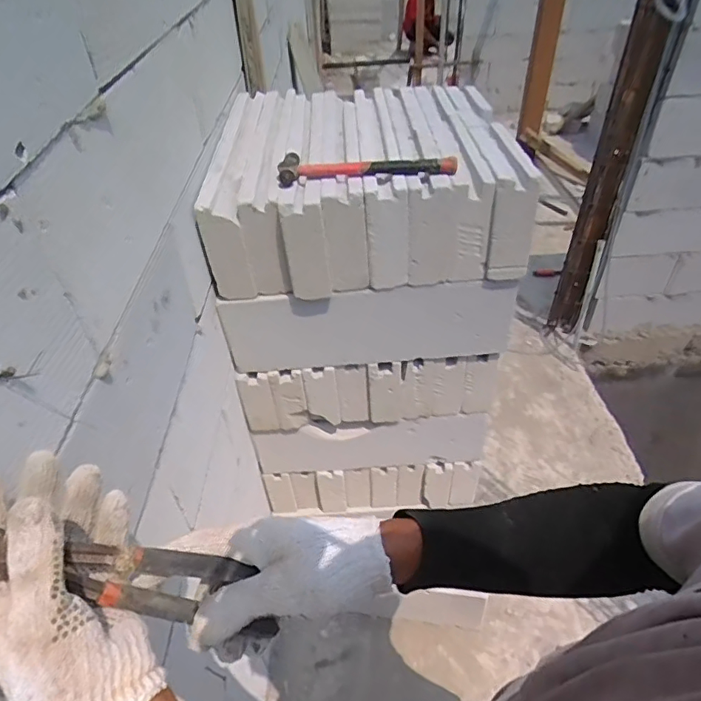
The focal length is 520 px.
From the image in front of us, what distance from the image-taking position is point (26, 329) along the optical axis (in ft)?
1.41

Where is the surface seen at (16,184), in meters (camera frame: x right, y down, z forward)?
(-0.273, -0.136, 0.421)

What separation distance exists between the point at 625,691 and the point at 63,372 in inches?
19.13

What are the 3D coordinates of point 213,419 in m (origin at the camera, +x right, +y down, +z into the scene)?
(-0.255, 0.129, 0.960)

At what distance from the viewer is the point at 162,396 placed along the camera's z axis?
723 millimetres

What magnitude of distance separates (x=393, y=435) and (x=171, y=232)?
2.484 ft

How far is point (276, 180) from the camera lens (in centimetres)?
88.8

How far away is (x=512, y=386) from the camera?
6.773 feet

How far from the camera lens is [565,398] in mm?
2016

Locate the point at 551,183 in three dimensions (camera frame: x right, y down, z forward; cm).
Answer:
(102.5, -85.2, 263.5)

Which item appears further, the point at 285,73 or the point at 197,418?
the point at 285,73

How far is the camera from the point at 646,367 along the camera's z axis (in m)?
2.31

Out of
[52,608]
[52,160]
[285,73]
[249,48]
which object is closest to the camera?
[52,608]

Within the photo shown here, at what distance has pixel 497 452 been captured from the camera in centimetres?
184.4

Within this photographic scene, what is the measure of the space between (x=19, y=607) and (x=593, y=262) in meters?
2.17

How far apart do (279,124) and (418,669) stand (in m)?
1.41

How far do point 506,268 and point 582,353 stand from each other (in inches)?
59.19

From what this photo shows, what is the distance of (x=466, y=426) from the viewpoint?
1.27 meters

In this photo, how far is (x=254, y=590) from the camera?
354 mm

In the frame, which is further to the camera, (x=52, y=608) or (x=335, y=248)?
(x=335, y=248)

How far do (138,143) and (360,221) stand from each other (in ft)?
1.19

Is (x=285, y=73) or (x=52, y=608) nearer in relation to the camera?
(x=52, y=608)

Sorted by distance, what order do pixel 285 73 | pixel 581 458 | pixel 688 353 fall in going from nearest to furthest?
pixel 581 458 < pixel 285 73 < pixel 688 353
